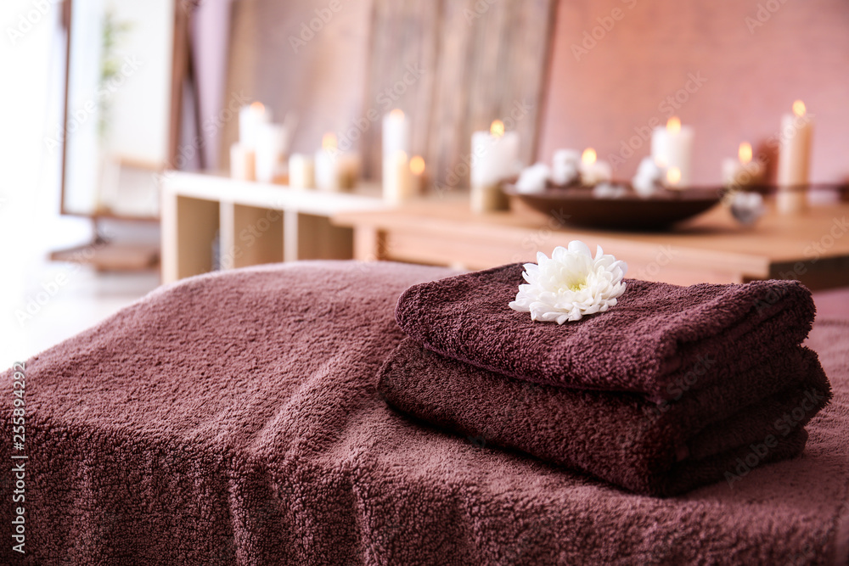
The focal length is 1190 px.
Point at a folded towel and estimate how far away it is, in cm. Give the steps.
Position in the image: (620, 419)
Opposite edges: (385, 399), (803, 433)
Apparent size = √((803 - 385)² + (433 - 399)²) = 419 px
True size ≈ 34.3 cm
Distance = focal length × true size / apparent size = 1190 × 34.3 / 419 = 97.4 cm
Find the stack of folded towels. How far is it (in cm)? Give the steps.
Position in the image: (616, 376)
Opposite edges: (389, 362), (830, 393)
Apparent size = √((830 - 389)² + (393 - 362)²) = 442 px
True size ≈ 36.2 cm
Distance = focal length × true size / apparent size = 1190 × 36.2 / 442 = 97.5 cm
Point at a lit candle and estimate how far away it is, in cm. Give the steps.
Position in the image: (794, 159)
Opposite edges: (790, 213), (799, 100)
Apparent size = √((799 - 790)² + (213 - 100)²) = 113 px
True size ≈ 18.7 cm
Distance = focal length × true size / apparent size = 1190 × 18.7 / 113 = 196.9 cm
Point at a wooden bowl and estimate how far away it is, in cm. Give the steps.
Position in the image: (620, 207)
Opposite edges: (504, 190), (711, 207)
Apparent size = √((711 - 504)² + (207 - 190)²) = 208 px
True size ≈ 29.6 cm
Distance = focal length × true size / apparent size = 1190 × 29.6 / 208 = 169.3 cm
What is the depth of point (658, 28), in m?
2.193
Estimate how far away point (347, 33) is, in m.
2.803
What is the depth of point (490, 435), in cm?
100.4
